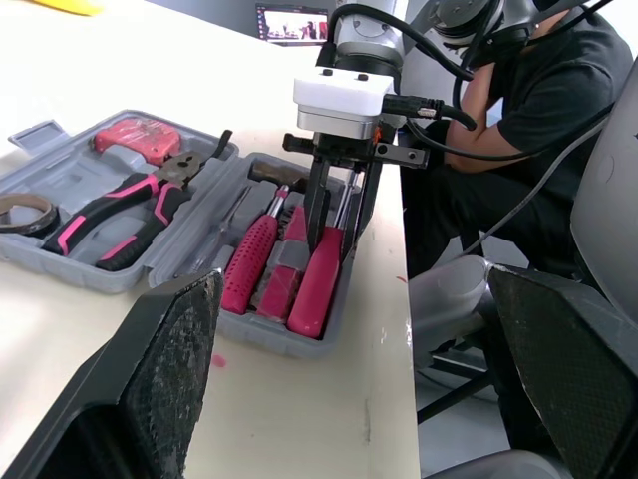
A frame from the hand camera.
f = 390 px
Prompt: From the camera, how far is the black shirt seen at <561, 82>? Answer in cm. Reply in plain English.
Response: The range from the camera to the black shirt seen at <561, 82> is 80.5 centimeters.

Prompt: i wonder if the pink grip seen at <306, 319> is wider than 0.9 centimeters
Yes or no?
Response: Yes

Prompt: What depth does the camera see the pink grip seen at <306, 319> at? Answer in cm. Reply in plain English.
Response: In camera coordinates, the pink grip seen at <306, 319> has a depth of 24.0 centimeters.

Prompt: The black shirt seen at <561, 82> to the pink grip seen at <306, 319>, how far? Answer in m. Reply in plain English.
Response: Between the black shirt seen at <561, 82> and the pink grip seen at <306, 319>, the distance is 0.843 meters.

